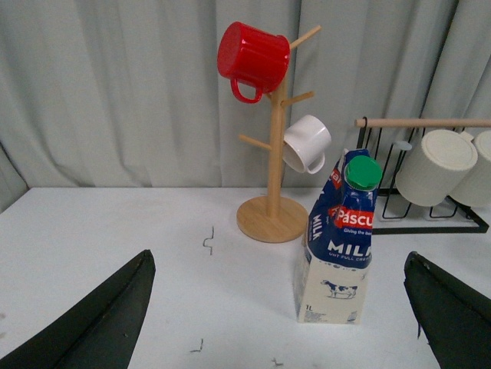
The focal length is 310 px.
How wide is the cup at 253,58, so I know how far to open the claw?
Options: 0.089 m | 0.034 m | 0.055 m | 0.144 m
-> 0.089 m
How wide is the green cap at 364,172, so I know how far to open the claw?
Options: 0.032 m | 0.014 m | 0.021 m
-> 0.032 m
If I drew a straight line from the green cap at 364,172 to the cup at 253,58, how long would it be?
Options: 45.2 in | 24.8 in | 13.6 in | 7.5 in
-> 7.5 in
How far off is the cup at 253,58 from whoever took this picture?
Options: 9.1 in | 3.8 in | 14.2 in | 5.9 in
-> 14.2 in
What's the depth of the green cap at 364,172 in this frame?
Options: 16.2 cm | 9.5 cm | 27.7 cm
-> 27.7 cm
